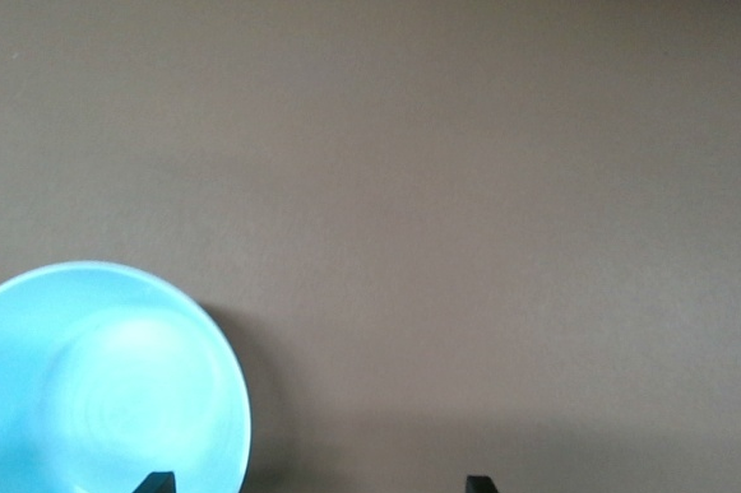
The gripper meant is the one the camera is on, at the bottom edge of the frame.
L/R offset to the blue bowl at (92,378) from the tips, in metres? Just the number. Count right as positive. -0.103
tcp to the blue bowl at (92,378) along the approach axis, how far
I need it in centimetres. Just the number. 5.1
